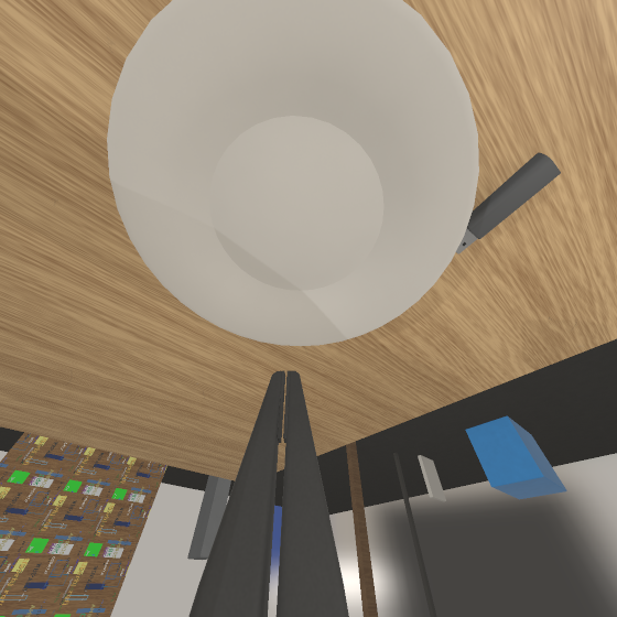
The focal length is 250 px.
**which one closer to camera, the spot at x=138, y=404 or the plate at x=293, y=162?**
The plate at x=293, y=162.

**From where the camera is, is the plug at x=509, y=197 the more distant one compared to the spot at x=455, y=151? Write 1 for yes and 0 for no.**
1

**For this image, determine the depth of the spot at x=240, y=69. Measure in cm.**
About 9.0 cm.

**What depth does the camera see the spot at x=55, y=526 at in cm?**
About 113.8 cm.

